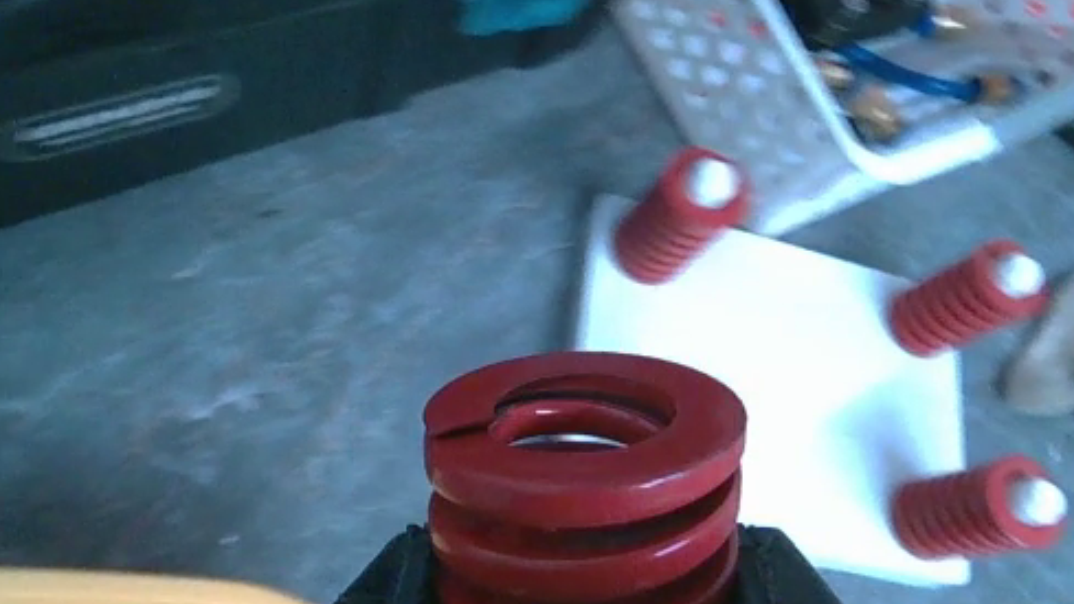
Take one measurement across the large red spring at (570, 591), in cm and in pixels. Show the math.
Real span ≈ 2.7 cm
Endpoints: (438, 591), (730, 591)
Span in the image = 730 − 438 = 292 px
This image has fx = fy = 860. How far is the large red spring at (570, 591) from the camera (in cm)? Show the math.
Distance = focal length × real span / span in the image = 860 × 2.7 / 292 = 8.0 cm
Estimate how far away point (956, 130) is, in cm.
30.4
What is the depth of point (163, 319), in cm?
28.2
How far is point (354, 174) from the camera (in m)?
0.323
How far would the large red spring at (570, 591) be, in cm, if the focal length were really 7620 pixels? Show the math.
Distance = focal length × real span / span in the image = 7620 × 2.7 / 292 = 70.5 cm
